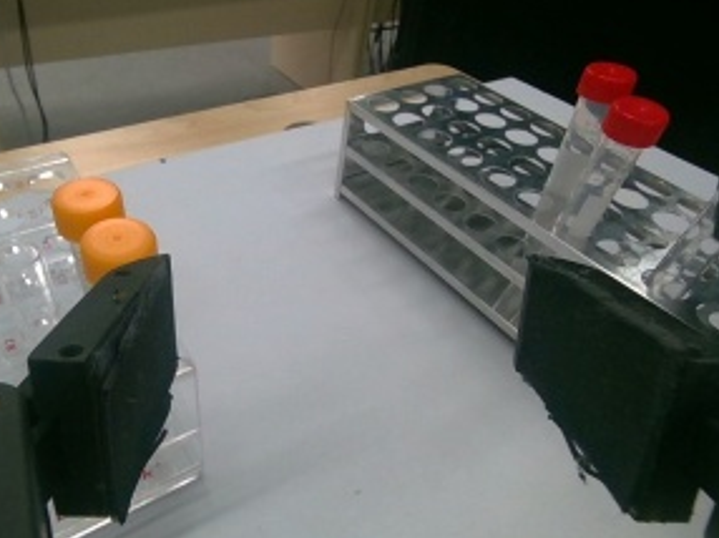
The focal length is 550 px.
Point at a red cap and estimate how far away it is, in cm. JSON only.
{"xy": [607, 76], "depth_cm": 23.2}
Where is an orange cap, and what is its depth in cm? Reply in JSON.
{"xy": [86, 199], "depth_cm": 16.3}
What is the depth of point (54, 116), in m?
1.865
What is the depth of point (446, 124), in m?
0.323
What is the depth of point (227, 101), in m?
2.031
